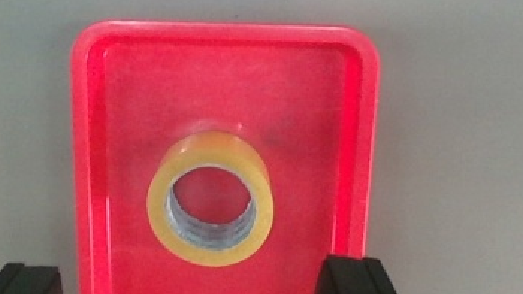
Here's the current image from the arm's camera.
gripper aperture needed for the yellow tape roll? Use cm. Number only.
10.9
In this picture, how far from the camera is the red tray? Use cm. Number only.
52.8
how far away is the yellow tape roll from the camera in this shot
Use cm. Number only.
52.1
